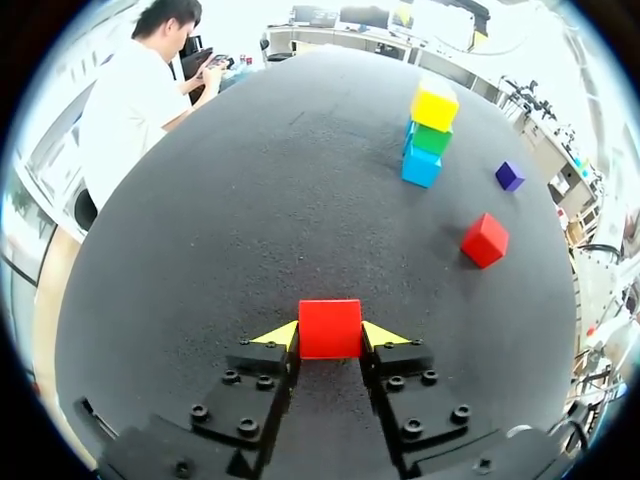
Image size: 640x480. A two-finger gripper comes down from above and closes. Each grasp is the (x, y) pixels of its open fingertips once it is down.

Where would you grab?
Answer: [[459, 225], [497, 263]]

